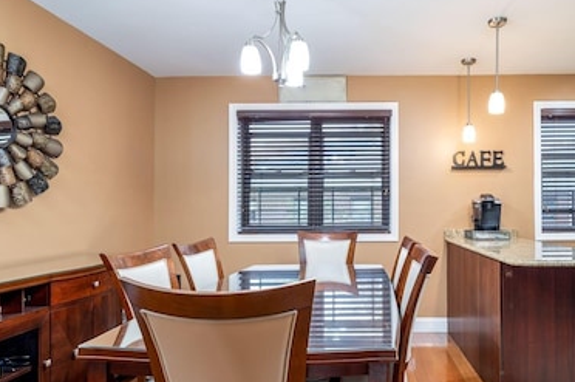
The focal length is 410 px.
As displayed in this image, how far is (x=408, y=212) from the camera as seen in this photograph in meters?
3.83

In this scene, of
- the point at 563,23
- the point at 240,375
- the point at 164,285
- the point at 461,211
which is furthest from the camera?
the point at 461,211

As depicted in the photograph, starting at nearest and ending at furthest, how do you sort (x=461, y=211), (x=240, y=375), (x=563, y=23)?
(x=240, y=375) < (x=563, y=23) < (x=461, y=211)

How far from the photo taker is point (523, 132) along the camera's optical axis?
369 cm

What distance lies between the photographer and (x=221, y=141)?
13.8 feet

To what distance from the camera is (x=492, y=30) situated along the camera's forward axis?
111 inches

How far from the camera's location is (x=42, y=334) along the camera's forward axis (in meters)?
2.27

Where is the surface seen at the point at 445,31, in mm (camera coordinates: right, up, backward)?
(1179, 1163, -2902)

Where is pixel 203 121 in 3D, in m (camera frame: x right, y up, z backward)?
(-0.77, 0.67, -4.25)

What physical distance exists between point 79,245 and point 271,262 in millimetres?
1592

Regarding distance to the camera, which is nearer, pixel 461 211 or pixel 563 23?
pixel 563 23

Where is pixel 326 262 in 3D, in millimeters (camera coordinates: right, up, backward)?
(309, -521, -2947)

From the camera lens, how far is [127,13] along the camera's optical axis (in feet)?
9.84

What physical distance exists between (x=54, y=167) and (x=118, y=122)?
0.87m

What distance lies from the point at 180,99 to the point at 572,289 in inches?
147

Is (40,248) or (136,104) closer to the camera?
(40,248)

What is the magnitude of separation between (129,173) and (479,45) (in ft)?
10.4

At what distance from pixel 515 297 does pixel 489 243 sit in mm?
922

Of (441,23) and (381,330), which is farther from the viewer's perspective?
(441,23)

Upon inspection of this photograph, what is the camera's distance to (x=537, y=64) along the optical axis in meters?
3.42

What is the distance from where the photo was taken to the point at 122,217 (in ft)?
12.5

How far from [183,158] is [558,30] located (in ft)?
11.3

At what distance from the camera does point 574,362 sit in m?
2.18
